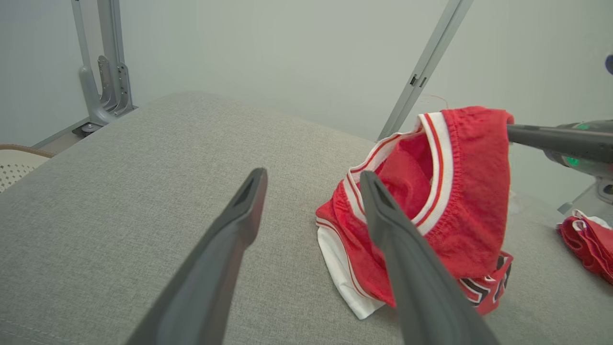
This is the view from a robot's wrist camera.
In this image, which is closer: the jersey @ 455,192 or the spot at pixel 362,313?
1. the spot at pixel 362,313
2. the jersey @ 455,192
2
Does the spot at pixel 209,33 lie beyond 1.1 metres of the camera?
1. No
2. Yes
1
How far is it from the spot at pixel 362,313 over to the jersey @ 455,192?
1. 0.312 metres
2. 0.146 metres
2
i need the depth for the spot at pixel 549,103
1. 1.503 metres
2. 0.724 metres
2
Can you tell how much farther the camera is from the spot at pixel 62,60 than from the spot at pixel 264,144?
1. 0.088 metres
2. 0.191 metres
2
How far apart are the spot at pixel 549,103 and the spot at pixel 209,33 in real space, point to point?
1. 1.111 metres
2. 0.510 metres
3. 2.421 metres
4. 5.276 metres
1
For the log: distance between the spot at pixel 62,60 and the spot at pixel 334,51?
1. 1.614 metres
2. 0.738 metres
3. 0.337 metres
4. 0.154 metres
2
